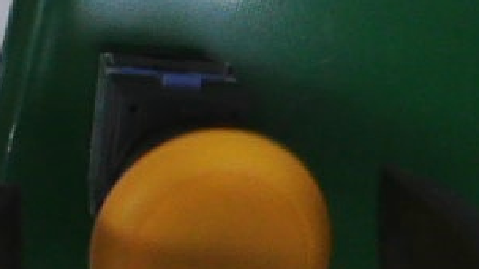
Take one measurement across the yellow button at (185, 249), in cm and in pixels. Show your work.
Physical size ≈ 3.9 cm
Edge pixels: (90, 249), (329, 249)
Size in the image = 329 - 90 = 239 px
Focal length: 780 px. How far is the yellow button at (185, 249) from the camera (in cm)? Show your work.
Distance = focal length * physical size / size in the image = 780 * 3.9 / 239 = 12.7 cm
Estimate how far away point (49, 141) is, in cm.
19.1
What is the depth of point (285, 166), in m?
0.125
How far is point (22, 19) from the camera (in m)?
0.187
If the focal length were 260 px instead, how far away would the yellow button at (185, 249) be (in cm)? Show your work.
Distance = focal length * physical size / size in the image = 260 * 3.9 / 239 = 4.2 cm
